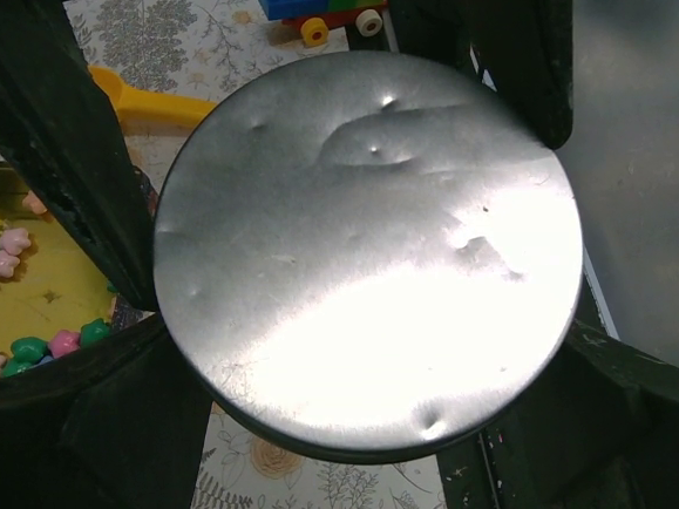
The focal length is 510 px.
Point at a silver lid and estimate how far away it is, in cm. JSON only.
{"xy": [369, 236], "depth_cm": 9.4}
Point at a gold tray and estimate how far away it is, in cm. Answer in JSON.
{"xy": [55, 297], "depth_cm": 40.1}
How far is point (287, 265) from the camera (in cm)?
9.1
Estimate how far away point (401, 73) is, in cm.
10.8
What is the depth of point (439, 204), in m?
0.096
